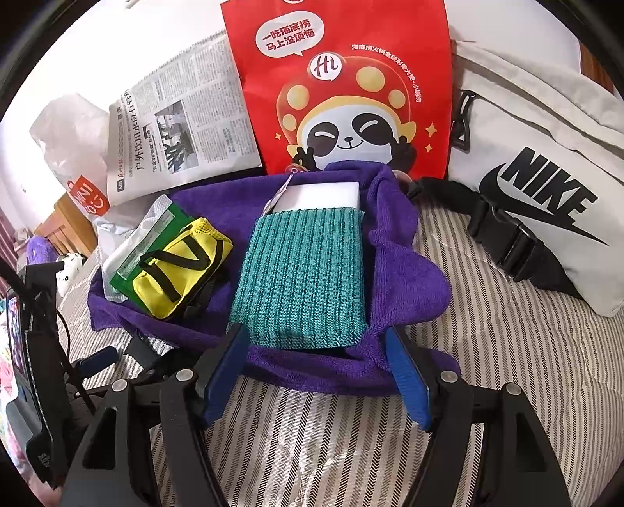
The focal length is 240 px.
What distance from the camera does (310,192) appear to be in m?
0.23

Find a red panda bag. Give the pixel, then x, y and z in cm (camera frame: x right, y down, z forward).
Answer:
(343, 90), at (2.7, -17.6, 19.5)

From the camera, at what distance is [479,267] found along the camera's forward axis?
179 millimetres

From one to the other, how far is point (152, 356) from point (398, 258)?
0.22 m

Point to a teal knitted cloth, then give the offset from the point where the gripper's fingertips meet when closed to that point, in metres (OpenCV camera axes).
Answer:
(304, 277), offset (-0.009, -0.029, 0.020)

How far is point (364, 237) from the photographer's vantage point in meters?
0.18

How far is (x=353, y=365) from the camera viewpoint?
0.368 ft

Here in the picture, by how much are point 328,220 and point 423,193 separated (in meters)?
0.13

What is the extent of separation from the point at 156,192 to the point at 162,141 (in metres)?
0.08

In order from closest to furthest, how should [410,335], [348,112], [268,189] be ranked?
[410,335] < [348,112] < [268,189]

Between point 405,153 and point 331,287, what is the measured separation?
183 millimetres

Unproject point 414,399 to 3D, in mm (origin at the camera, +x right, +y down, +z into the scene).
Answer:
(35, 49, 72)

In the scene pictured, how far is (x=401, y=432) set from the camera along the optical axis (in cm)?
11.0

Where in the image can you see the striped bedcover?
(549,364)

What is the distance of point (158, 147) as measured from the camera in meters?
0.28

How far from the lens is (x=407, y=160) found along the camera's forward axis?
235 millimetres

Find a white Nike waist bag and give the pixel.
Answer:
[538,187]

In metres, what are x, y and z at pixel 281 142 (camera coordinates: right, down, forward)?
(-0.042, -0.145, 0.256)

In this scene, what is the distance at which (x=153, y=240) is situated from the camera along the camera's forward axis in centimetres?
22.4

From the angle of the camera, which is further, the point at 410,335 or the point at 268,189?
the point at 268,189

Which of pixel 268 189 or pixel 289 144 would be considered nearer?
pixel 289 144
